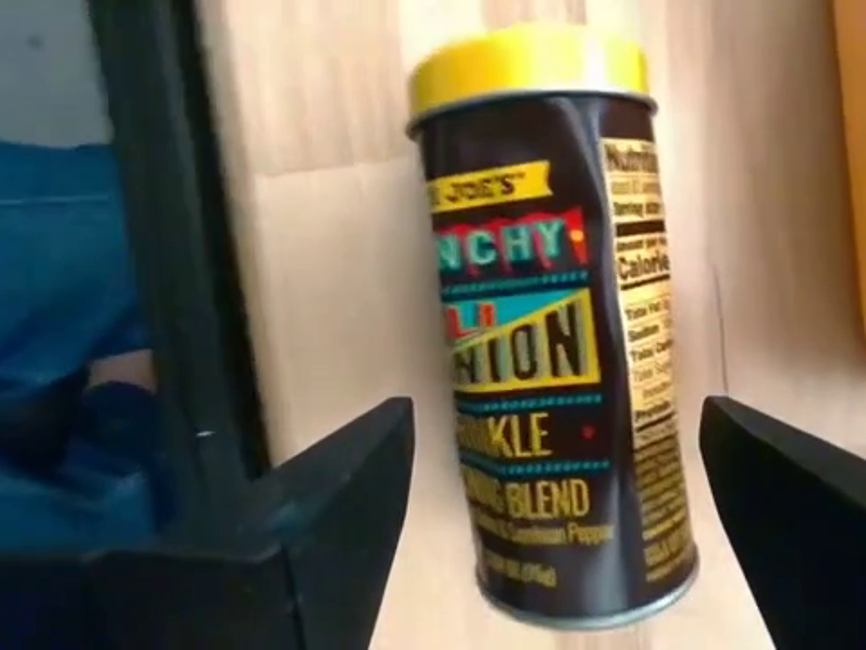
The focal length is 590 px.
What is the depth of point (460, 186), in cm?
10.4
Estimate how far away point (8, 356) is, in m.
0.23
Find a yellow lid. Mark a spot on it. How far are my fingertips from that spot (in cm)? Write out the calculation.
Where the fingertips would meet: at (566, 424), depth ≈ 10.9 cm
Yellow lid: at (531, 56), depth ≈ 9.8 cm
Ahead = object depth - fingertip depth = 9.8 - 10.9 = -1.1 cm
Right of the fingertips ≈ -0.7 cm
Down from the fingertips ≈ -6.3 cm
Total distance = sqrt(ahead^2 + right^2 + down^2) = sqrt((-1.1)^2 + (-0.7)^2 + (-6.3)^2) = 6.4 cm
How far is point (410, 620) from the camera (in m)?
0.16
